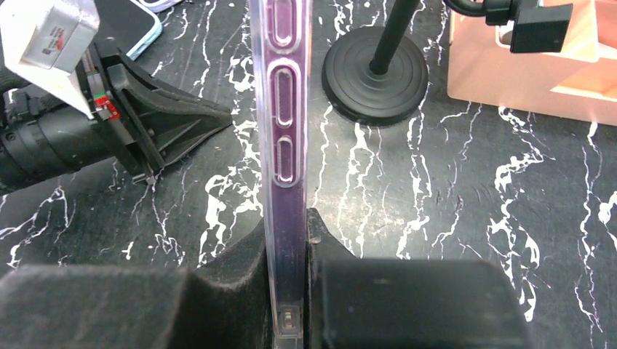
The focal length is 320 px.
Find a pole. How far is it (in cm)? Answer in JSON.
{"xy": [397, 27], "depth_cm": 26.8}
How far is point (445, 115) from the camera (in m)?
0.34
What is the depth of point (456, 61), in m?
0.33
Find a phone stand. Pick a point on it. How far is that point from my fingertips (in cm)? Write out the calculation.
Where the fingertips would meet: at (292, 215), depth ≈ 14.9 cm
Phone stand: at (375, 70), depth ≈ 32.2 cm
Forward = object depth - fingertip depth = 32.2 - 14.9 = 17.3 cm
Right of the fingertips ≈ 7.6 cm
Down from the fingertips ≈ -12.7 cm
Distance = √(forward² + right² + down²) = √(17.3² + 7.6² + (-12.7)²) = 22.8 cm
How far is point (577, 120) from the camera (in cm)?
34.0
